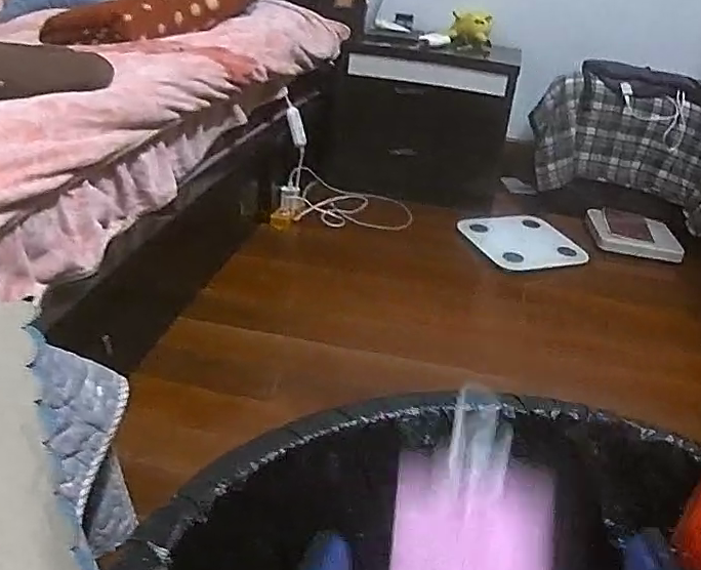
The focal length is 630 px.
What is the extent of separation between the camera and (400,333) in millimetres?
1279

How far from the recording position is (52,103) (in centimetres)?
88.6

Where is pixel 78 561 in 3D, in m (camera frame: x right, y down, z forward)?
(-0.134, 0.120, 0.256)

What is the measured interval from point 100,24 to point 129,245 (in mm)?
708

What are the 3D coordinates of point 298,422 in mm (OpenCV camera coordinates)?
(-26, 65, 297)

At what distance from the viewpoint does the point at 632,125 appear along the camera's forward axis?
1.692 meters

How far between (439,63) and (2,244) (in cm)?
126.9

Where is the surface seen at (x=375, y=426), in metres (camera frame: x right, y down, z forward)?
(0.012, 0.069, 0.302)

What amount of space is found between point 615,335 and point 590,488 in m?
1.097

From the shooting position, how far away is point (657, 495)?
0.297m

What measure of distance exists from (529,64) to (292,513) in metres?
1.957

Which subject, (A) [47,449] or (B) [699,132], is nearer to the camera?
(A) [47,449]

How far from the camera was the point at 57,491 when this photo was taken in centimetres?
29.1

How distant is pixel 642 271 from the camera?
160.3cm

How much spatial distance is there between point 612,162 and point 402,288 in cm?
82.6

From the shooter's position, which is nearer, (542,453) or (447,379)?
(542,453)

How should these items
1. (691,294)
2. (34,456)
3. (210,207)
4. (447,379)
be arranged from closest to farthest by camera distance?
1. (34,456)
2. (447,379)
3. (210,207)
4. (691,294)

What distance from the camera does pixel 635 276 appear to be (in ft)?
5.134

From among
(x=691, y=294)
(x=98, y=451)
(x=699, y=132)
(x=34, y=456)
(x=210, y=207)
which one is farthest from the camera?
(x=699, y=132)

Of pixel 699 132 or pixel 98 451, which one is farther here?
pixel 699 132

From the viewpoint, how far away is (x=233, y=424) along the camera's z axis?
1.029 meters

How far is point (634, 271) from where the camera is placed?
1.588 meters

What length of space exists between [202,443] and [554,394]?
2.120 ft
